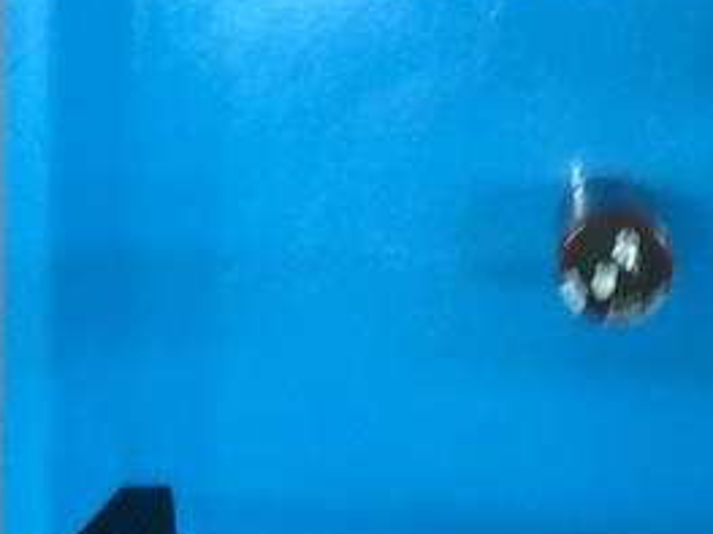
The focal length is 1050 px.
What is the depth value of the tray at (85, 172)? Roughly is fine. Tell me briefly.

Estimated at 318 millimeters.

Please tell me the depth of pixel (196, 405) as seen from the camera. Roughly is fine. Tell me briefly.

348 millimeters from the camera.

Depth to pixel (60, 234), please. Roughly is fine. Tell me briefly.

Close to 317 millimeters.

